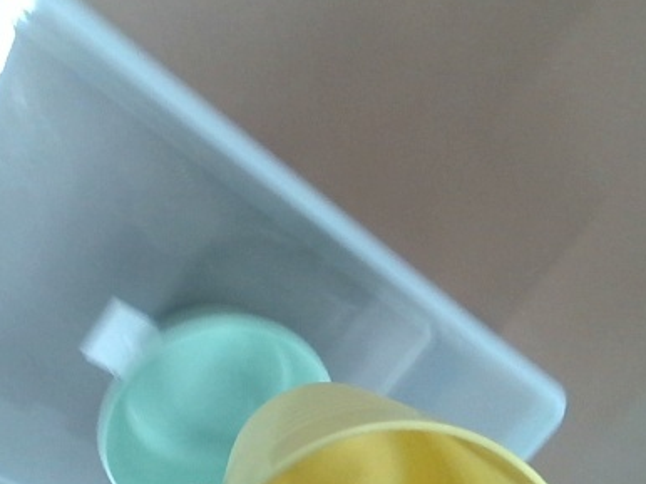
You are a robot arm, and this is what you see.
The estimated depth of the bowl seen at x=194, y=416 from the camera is 36.3 centimeters.
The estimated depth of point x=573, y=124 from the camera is 39.1 centimeters.
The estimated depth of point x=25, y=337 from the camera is 31.9 centimeters.
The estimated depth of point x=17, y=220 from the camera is 30.3 centimeters.
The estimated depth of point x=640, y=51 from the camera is 39.2 centimeters.
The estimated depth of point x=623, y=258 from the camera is 43.1 centimeters.
